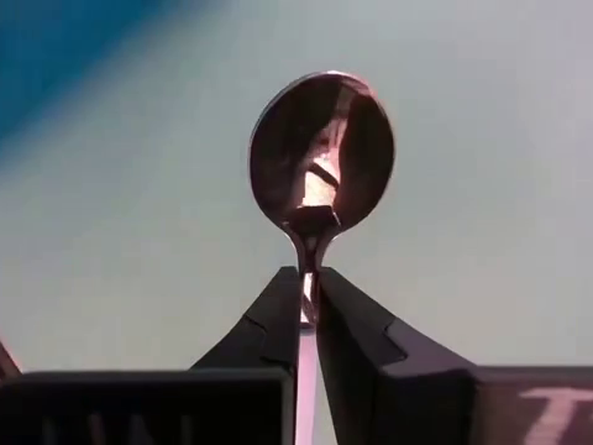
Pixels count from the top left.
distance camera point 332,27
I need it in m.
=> 0.144 metres
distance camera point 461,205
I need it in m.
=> 0.155 metres
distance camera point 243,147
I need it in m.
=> 0.158 metres
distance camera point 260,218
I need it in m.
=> 0.166 metres
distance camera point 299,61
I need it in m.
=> 0.149 metres
